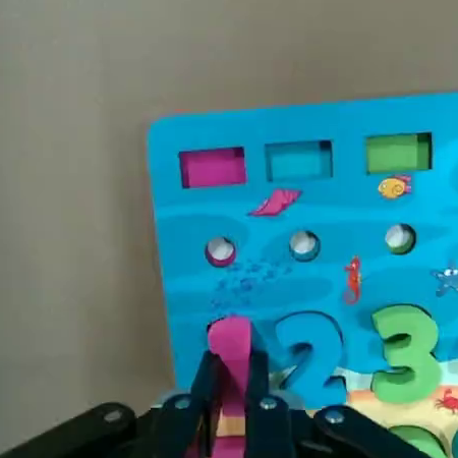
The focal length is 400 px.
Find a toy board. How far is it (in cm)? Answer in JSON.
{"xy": [393, 239], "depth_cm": 16.7}
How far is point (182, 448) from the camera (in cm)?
9.0
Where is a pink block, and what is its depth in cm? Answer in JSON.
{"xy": [230, 333], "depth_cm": 16.4}
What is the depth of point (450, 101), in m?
0.155
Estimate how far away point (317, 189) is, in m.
0.162
